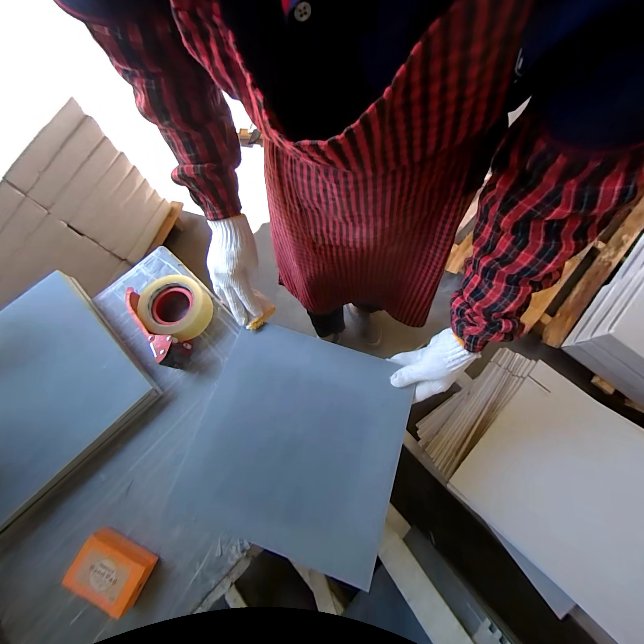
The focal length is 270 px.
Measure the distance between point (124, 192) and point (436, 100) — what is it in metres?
1.221

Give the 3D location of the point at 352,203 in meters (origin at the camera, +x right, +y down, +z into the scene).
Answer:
(0.039, -0.155, 0.358)

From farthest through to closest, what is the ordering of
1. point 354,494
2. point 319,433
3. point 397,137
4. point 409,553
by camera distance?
point 409,553
point 319,433
point 354,494
point 397,137

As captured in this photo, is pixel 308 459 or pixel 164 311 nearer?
pixel 308 459

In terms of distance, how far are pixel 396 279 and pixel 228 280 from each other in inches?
14.25

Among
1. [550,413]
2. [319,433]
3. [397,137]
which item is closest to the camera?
[397,137]

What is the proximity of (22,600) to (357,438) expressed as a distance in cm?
52.4

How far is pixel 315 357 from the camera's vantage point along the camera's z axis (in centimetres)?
46.6

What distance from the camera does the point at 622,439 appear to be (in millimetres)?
598

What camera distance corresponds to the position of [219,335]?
48.3 centimetres

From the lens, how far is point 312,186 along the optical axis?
357 mm

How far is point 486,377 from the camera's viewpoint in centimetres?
73.7

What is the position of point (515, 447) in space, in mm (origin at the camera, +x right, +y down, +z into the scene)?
(430, 279, 609)

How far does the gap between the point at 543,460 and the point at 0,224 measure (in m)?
1.466

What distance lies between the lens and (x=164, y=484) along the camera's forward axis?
41.1cm

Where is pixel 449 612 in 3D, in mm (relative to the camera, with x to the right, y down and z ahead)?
(219, 500, 472)

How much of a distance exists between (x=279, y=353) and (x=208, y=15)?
0.387m

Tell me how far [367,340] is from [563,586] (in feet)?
2.454

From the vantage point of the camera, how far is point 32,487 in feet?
1.301

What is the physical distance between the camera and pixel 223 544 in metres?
0.393

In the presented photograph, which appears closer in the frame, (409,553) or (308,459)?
(308,459)

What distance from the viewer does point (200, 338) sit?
48.3 centimetres

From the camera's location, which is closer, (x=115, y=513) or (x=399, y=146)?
(x=399, y=146)
